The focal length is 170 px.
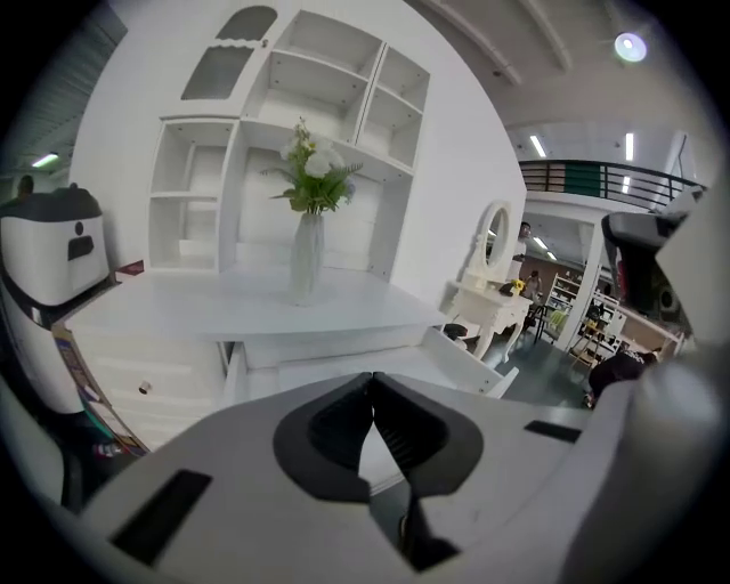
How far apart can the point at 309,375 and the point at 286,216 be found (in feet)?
2.317

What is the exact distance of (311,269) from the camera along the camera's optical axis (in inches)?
14.27

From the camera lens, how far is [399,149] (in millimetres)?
711

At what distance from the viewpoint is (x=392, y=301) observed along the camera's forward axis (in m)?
0.573

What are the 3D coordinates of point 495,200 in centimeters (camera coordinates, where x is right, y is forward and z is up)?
(119.3, 130.2, 86.1)

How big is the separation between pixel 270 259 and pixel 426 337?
0.737 m

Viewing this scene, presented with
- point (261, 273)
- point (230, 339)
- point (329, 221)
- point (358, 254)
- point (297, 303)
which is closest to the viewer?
point (230, 339)

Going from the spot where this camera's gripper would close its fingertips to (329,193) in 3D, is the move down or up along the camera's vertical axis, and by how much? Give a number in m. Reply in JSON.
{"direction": "up", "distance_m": 0.247}

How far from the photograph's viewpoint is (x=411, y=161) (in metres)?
0.650

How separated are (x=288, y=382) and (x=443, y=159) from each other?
1380 millimetres

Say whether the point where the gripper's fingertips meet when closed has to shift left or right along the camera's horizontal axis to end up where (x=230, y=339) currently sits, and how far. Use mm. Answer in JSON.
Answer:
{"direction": "left", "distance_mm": 241}

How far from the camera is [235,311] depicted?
0.297 m

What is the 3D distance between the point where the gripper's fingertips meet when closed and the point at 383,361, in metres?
0.361

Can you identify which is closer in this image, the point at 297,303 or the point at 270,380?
the point at 270,380

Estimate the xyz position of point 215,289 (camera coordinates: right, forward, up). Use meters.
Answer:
(-0.403, 0.361, 0.005)

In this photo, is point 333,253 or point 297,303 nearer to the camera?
point 297,303

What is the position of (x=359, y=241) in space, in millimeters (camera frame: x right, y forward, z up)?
(-52, 928, 276)

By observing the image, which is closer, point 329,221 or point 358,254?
point 329,221

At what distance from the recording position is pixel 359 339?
434 millimetres

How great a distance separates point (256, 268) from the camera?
599 mm

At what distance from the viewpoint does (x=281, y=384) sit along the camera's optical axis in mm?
294

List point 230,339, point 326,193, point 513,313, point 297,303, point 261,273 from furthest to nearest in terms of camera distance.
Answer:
point 513,313, point 261,273, point 297,303, point 326,193, point 230,339

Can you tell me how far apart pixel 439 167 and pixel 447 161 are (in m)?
0.098

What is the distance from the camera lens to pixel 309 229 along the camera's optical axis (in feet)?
1.108

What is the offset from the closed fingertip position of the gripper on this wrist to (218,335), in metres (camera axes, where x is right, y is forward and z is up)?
(-0.259, 0.118, -0.021)

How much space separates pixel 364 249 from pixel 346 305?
0.569 meters

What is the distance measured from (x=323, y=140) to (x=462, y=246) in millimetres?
1346
